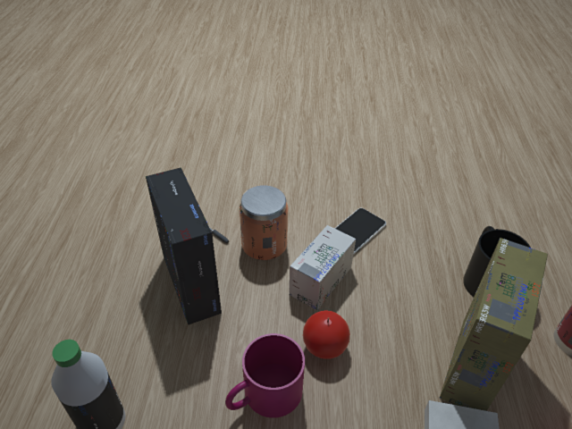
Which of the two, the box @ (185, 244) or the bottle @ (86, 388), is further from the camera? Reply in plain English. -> Comparing the box @ (185, 244) with the bottle @ (86, 388), the object at greater depth is the box.
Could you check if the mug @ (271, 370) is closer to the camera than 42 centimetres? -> no
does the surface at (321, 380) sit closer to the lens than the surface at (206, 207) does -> yes
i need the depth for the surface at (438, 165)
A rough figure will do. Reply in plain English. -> The distance between the lens and the surface at (438, 165) is 118 centimetres.
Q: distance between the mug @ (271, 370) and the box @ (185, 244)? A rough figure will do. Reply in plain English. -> Measured in 3D, the distance from the mug @ (271, 370) to the box @ (185, 244) is 24 centimetres.
